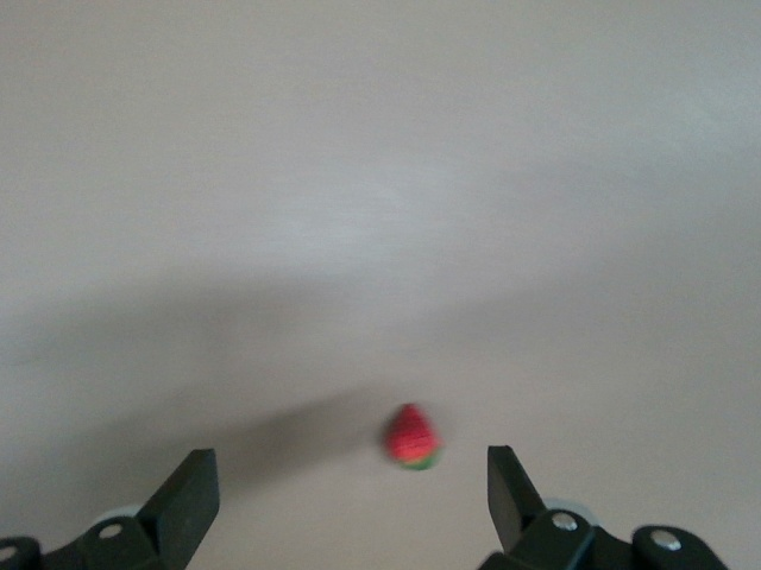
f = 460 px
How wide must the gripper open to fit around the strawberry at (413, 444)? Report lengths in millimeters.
33mm.
